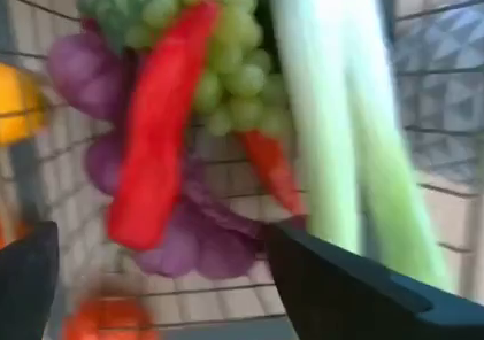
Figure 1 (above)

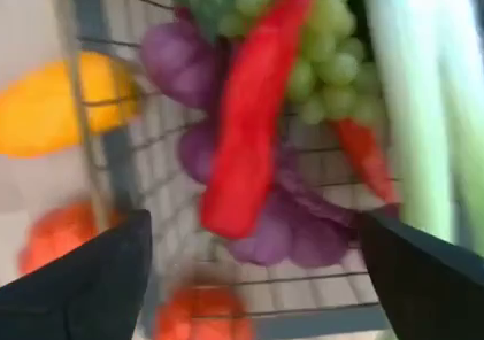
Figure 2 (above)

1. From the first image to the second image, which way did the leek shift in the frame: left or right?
right
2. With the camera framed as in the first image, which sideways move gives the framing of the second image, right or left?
left
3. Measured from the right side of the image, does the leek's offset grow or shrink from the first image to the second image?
shrink
